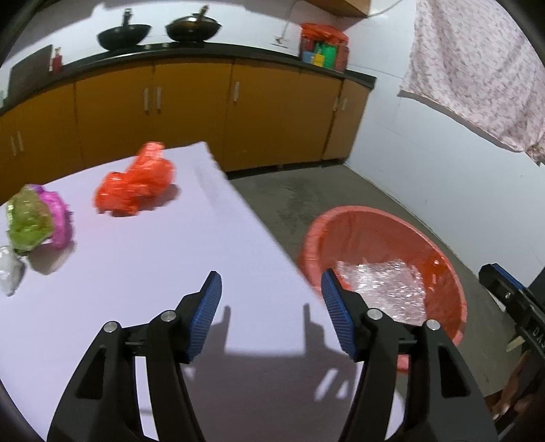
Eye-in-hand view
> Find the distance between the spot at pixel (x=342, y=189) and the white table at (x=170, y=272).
140.9cm.
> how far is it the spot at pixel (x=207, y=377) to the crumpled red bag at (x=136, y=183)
22.2cm.
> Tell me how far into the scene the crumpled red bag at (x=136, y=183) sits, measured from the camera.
21.4cm.
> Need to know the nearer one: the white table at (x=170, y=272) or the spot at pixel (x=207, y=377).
The spot at pixel (x=207, y=377).
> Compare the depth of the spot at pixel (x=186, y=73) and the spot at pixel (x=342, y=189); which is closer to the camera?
The spot at pixel (x=186, y=73).
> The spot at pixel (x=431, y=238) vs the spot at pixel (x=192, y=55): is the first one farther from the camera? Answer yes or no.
Yes.
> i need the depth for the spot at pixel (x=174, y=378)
4.3cm.
